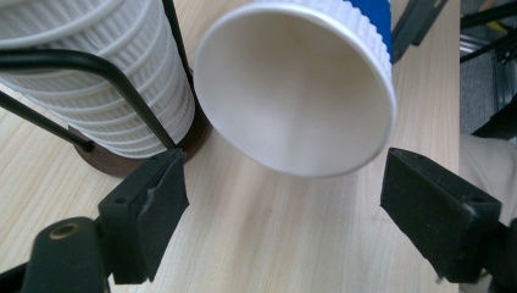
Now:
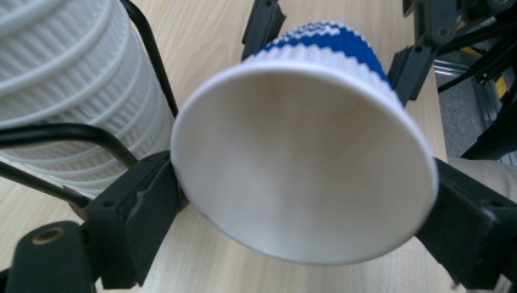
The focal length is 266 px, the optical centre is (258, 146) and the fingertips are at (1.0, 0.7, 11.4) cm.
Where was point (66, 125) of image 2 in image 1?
[71, 52]
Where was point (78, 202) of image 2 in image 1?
[84, 145]
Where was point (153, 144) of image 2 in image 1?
[161, 89]
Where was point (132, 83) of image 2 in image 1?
[141, 15]
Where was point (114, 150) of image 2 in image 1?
[121, 88]
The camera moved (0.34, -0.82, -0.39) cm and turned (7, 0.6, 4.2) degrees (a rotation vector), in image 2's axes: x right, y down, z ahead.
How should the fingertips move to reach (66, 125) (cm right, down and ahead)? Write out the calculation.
Match in image 1: (71, 52)
Lens distortion: small
With the camera's turn undone = (71, 52) rotated by (-7, -0.6, -4.2) degrees = (68, 100)
Disparity in y = 100 − 125 = -25 px
Pixels from centre = 100 − 146 = -46 px
Depth = (focal length × move down − pixels from centre × move ahead) / disparity = (266 × (-0.82) − (-46) × (-0.39)) / (-25) = (-218.12 − 17.94) / (-25) = -236.06 / (-25) = 9.4 cm
Right of the camera = (x − centre x) × depth / focal length = (66 − 258) × 9.4 / 266 = -6.8 cm
Down from the camera = (y − centre y) × depth / focal length = (125 − 146) × 9.4 / 266 = -0.7 cm
Offset = (right, down, depth) − fingertips = (-6.8, -0.7, 9.4) − (1.0, 0.7, 11.4) = (-7.8, -1.4, -2.0) cm
Would the fingertips close on that exact spot? no
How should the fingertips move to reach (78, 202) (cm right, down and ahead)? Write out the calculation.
Match in image 1: (84, 145)
Lens distortion: small
With the camera's turn undone = (84, 145) rotated by (-7, -0.6, -4.2) degrees = (80, 191)
Disparity in y = 191 − 202 = -11 px
Pixels from centre = 191 − 146 = 45 px
Depth = (focal length × move down − pixels from centre × move ahead) / disparity = (266 × (-0.82) − 45 × (-0.39)) / (-11) = (-218.12 − (-17.55)) / (-11) = -200.57 / (-11) = 18.2 cm
Right of the camera ≈ -12.5 cm
Down from the camera ≈ 3.8 cm
Offset = (right, down, depth) − fingertips = (-12.5, 3.8, 18.2) − (1.0, 0.7, 11.4) = (-13.5, 3.1, 6.8) cm
Would the fingertips close on that exact spot? no
